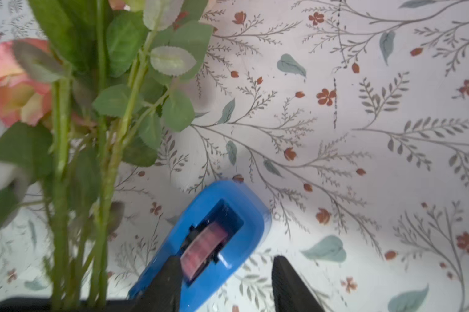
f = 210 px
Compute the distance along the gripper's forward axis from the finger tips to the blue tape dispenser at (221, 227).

around 4.7 cm

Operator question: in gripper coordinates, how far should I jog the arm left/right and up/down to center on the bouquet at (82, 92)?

9.3 cm to the left; 6.0 cm up

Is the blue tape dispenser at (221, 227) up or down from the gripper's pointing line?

down

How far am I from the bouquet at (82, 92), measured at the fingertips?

around 13.1 cm

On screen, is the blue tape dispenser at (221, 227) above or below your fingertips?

above

